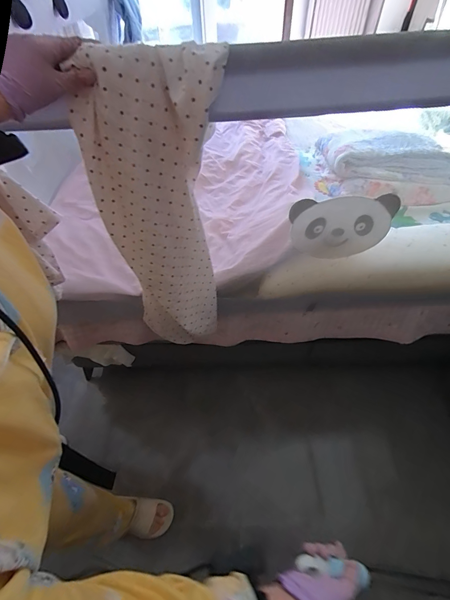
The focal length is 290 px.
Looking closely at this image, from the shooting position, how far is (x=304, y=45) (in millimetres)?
423

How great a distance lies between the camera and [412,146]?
113.9 centimetres

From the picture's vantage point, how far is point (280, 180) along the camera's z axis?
113.2 cm

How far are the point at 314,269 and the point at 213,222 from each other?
38.2cm

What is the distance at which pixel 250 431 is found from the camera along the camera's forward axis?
130.4 cm

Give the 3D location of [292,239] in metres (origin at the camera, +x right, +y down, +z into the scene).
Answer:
(0.157, -0.140, 0.676)

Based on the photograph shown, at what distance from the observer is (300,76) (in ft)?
1.462

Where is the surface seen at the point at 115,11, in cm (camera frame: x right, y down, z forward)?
(-61.2, -160.8, 162.3)

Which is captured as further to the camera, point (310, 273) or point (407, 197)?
point (407, 197)

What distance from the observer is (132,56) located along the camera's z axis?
0.407 metres

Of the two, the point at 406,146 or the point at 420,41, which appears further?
the point at 406,146

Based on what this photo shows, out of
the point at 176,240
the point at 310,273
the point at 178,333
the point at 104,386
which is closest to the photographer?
the point at 176,240

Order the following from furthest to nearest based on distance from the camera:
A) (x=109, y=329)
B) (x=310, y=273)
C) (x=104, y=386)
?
(x=104, y=386) → (x=109, y=329) → (x=310, y=273)

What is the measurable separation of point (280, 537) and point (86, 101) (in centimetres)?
143.9

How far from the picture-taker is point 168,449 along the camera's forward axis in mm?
1379

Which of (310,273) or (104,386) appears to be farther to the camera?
(104,386)

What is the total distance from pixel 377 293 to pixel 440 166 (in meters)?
0.702

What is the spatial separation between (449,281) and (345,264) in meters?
0.298

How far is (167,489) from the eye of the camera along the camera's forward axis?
1.219 m

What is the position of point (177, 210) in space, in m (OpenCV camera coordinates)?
(-0.090, -0.171, 0.557)

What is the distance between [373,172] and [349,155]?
4.51 inches

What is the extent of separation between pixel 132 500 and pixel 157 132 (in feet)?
3.802

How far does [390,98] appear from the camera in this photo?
44.4 centimetres
